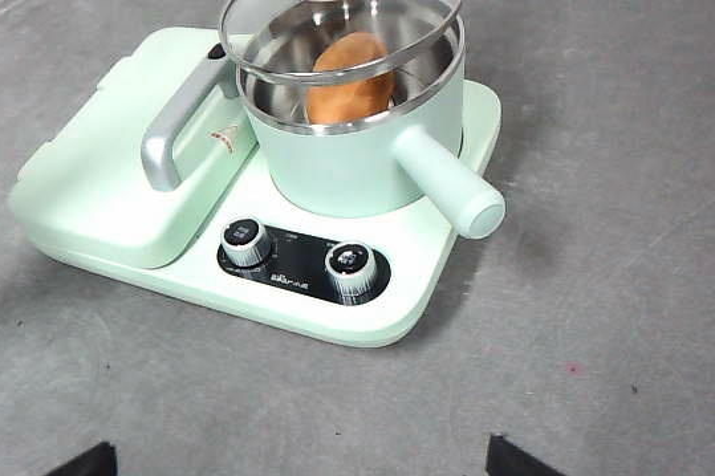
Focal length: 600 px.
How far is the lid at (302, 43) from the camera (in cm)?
40.6
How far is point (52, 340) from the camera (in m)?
0.51
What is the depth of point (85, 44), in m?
0.79
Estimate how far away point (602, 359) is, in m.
0.40
